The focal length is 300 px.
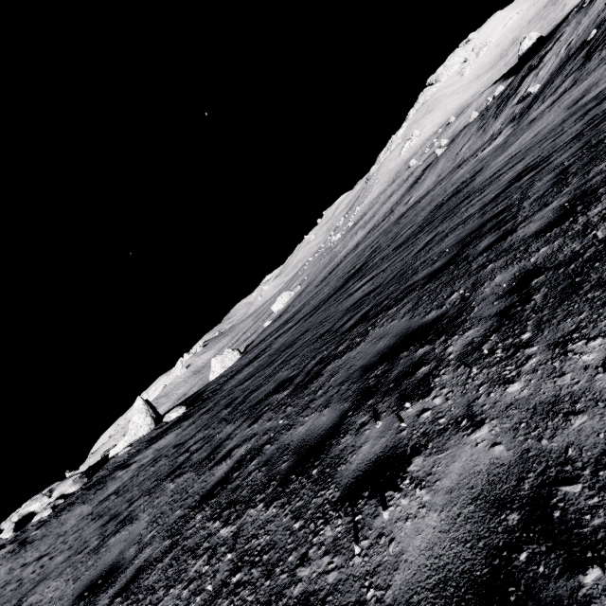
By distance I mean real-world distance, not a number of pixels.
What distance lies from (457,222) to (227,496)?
8997 millimetres

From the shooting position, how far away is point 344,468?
8.32 feet

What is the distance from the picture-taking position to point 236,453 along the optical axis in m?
5.14

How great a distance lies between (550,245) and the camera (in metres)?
3.19

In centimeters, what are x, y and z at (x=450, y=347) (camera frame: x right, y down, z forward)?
(143, 43, 294)

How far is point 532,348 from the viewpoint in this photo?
83.0 inches

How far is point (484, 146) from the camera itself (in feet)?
82.1

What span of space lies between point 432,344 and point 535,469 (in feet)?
6.20

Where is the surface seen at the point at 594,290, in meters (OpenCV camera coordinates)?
(2.07, -0.09, 2.15)

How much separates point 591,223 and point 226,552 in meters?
4.65

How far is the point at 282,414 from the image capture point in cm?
509

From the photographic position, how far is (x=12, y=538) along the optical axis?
14.0 meters

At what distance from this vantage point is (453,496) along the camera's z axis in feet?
5.31

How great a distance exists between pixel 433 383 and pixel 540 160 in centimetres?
940

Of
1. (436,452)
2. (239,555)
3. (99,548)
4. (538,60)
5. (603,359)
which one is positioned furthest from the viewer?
(538,60)

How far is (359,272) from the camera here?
18.3 metres

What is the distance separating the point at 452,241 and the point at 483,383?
573cm

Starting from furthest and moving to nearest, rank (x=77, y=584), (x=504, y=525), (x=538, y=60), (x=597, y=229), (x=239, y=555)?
(x=538, y=60), (x=77, y=584), (x=597, y=229), (x=239, y=555), (x=504, y=525)

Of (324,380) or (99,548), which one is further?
(99,548)

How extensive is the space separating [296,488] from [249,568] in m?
0.68

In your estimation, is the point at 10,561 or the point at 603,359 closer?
the point at 603,359

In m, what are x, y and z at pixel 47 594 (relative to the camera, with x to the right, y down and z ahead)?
(-5.22, 5.96, 6.20)

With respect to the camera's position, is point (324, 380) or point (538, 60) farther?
point (538, 60)
